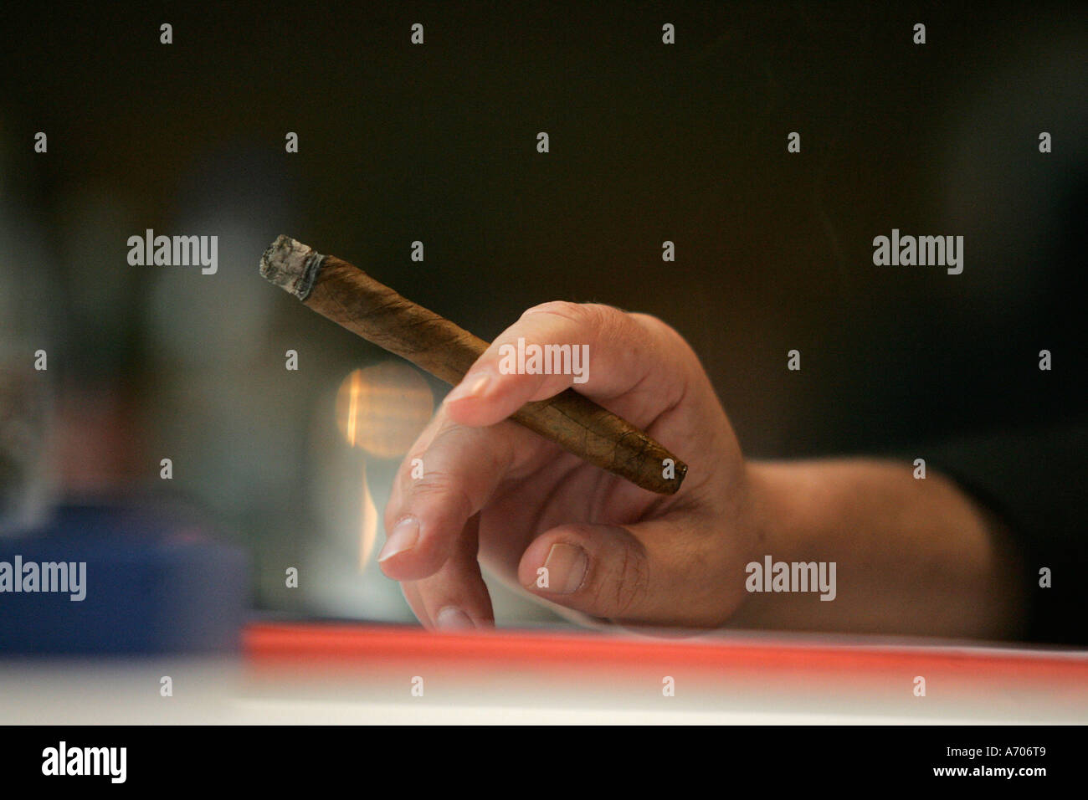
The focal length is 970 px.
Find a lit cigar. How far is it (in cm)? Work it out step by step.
Position in the image: (457, 357)
Edge pixels: (264, 253), (682, 481)
Size in pixels = √((682 − 264)² + (481 − 253)²) = 476 px
True size ≈ 13.0 cm
Depth = focal length × true size / size in pixels = 970 × 13.0 / 476 = 26.5 cm
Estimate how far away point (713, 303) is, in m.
0.336
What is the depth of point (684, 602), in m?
0.313
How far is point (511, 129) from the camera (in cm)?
33.3
